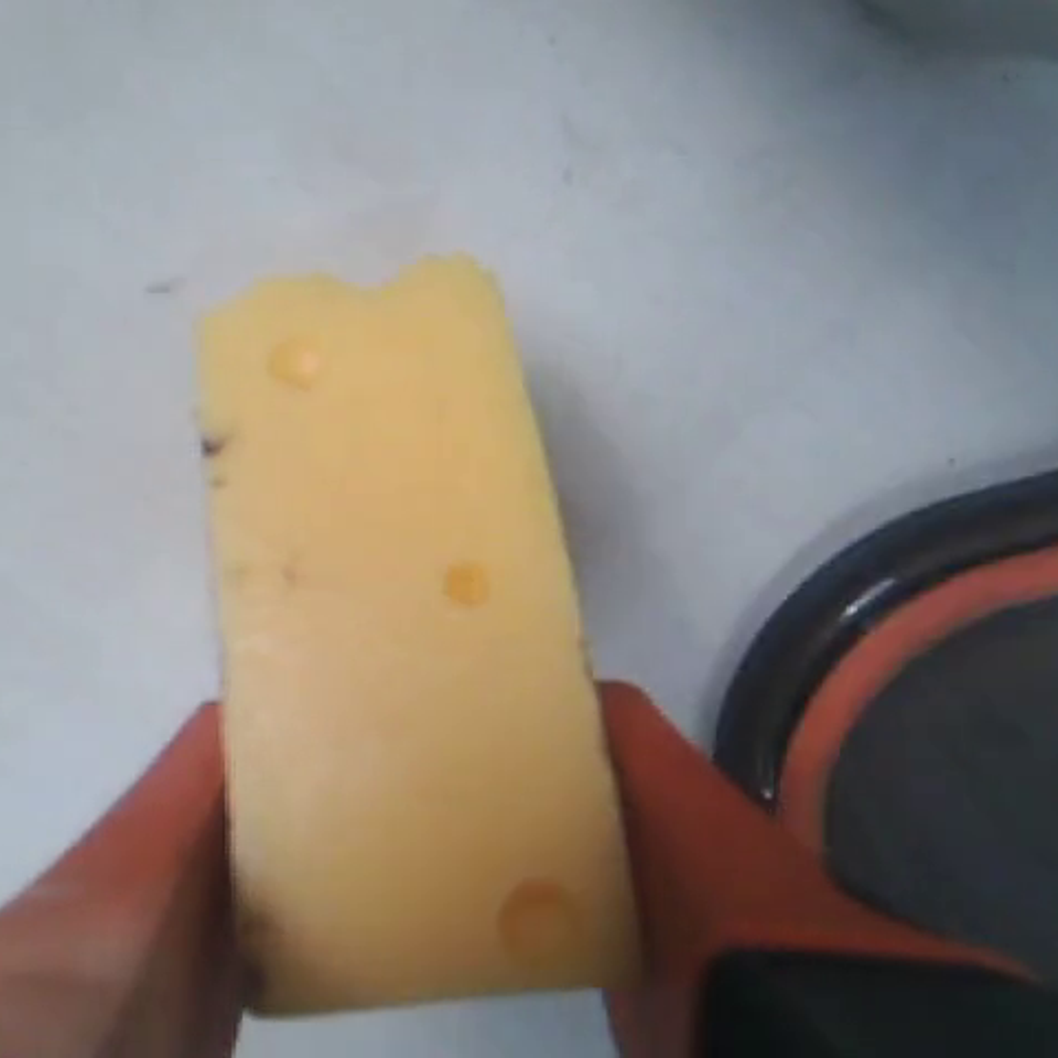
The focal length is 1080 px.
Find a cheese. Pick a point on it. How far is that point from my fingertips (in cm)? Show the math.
Where the fingertips would meet: at (427, 788), depth ~ 12.0 cm
Cheese: at (428, 849), depth ~ 8.7 cm
Forward = object depth - fingertip depth = 8.7 - 12.0 = -3.3 cm
Right of the fingertips ~ 0.0 cm
Down from the fingertips ~ -0.4 cm
Total distance = sqrt(forward**2 + right**2 + down**2) = sqrt((-3.3)**2 + 0.0**2 + (-0.4)**2) = 3.3 cm
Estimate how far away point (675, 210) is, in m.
0.14
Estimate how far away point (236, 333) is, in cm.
10.4
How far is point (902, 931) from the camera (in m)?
0.07
